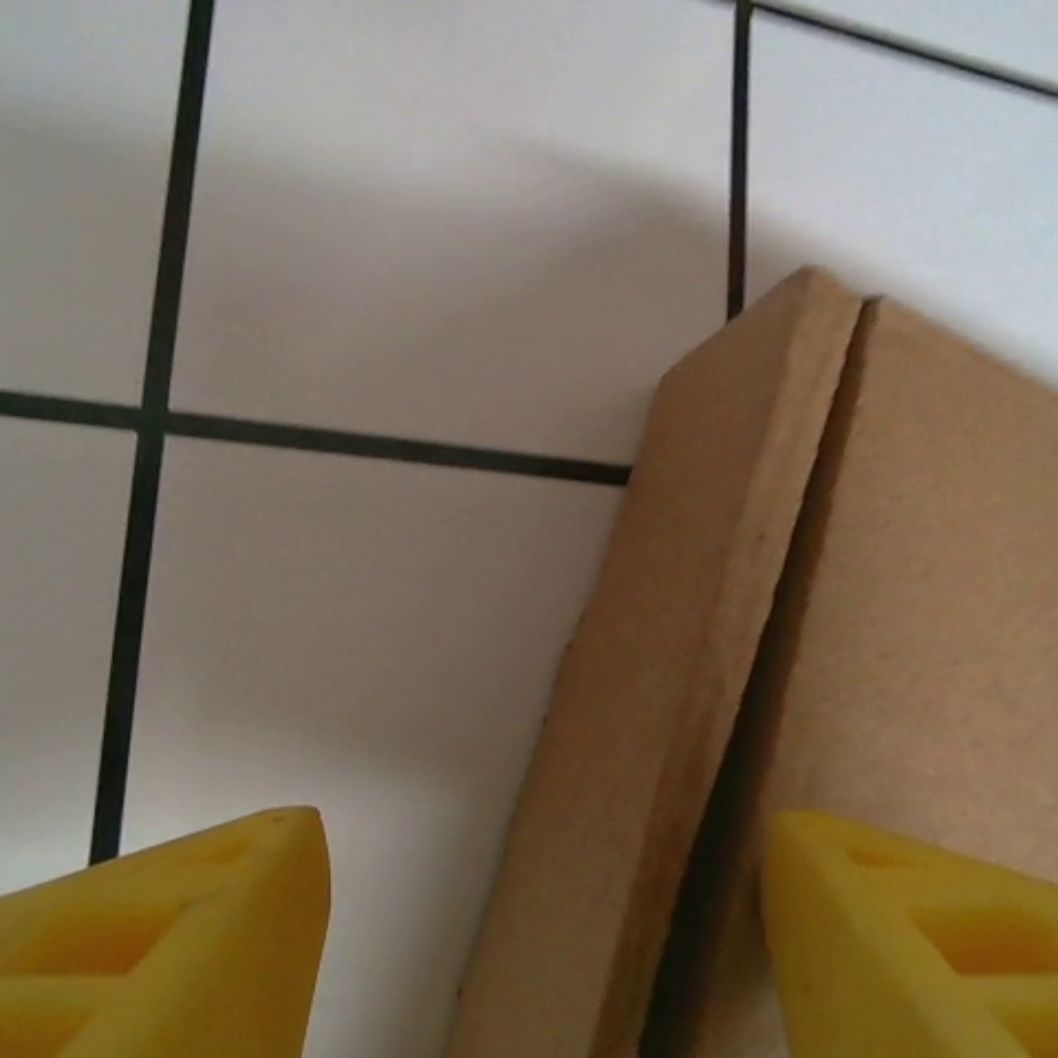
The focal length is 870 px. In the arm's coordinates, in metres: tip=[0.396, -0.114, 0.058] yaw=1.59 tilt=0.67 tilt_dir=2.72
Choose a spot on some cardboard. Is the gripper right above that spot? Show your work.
Cardboard: pixel (571, 942)
Going straight down, the gripper lands at: (443, 786)
Error right in the picture ≈ 0.006 m
Error up in the picture ≈ -0.012 m
Picture right, in the arm's axes = (cos(yaw), sin(yaw)) = (cos(1.59), sin(1.59)) = (-0.019, 1.000)
Picture up, in the arm's axes = (-sin(yaw), cos(yaw)) = (-1.000, -0.019)
Move = error right * picture right + error up * picture up = 0.006 * (-0.019, 1.000) + (-0.012) * (-1.000, -0.019) = (0.012, 0.006) m
New position = tip + move = (0.396, -0.114) + (0.012, 0.006) = (0.408, -0.108) m
Distance to move = sqrt(0.012^2 + 0.006^2) = 0.013 m
Lined up (within 0.02 m)? 0.013 < 0.02, so yes
